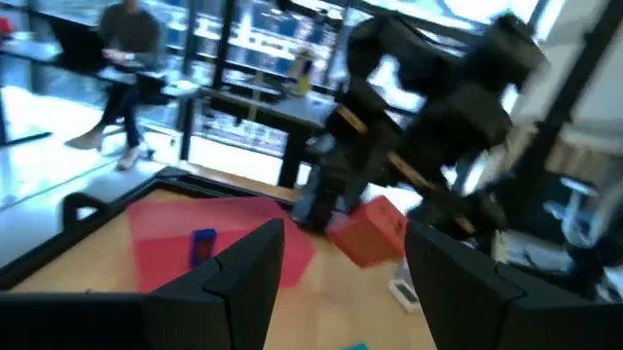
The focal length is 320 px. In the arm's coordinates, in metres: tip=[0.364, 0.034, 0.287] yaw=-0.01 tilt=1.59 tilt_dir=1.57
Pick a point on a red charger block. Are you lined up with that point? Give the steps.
Red charger block: at (366, 233)
Going straight down, the gripper lands: below the image
Gap right in the image ~ 0.043 m
Gap up in the image ~ 0.112 m
Image right, in the arm's axes = (cos(yaw), sin(yaw)) = (cos(-0.01), sin(-0.01)) = (1.000, -0.010)
Image up, in the arm's axes = (-sin(yaw), cos(yaw)) = (0.010, 1.000)
Move = gap right * image right + gap up * image up = 0.043 * (1.000, -0.010) + 0.112 * (0.010, 1.000) = (0.044, 0.112) m
Target = tip + move = (0.364, 0.034) + (0.044, 0.112) = (0.408, 0.146) m
Distance to move = sqrt(0.044**2 + 0.112**2) = 0.120 m
Lined up (within 0.02 m)? 0.120 >= 0.02, so no
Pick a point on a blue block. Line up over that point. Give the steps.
Blue block: at (204, 236)
Going straight down, the gripper lands: below the image
Gap right in the image ~ -0.124 m
Gap up in the image ~ 0.320 m
Image right, in the arm's axes = (cos(yaw), sin(yaw)) = (cos(-0.01), sin(-0.01)) = (1.000, -0.010)
Image up, in the arm's axes = (-sin(yaw), cos(yaw)) = (0.010, 1.000)
Move = gap right * image right + gap up * image up = -0.124 * (1.000, -0.010) + 0.320 * (0.010, 1.000) = (-0.121, 0.321) m
Target = tip + move = (0.364, 0.034) + (-0.121, 0.321) = (0.243, 0.355) m
Distance to move = sqrt((-0.121)**2 + 0.321**2) = 0.343 m
Already lined up (within 0.02 m)? 0.343 >= 0.02, so no
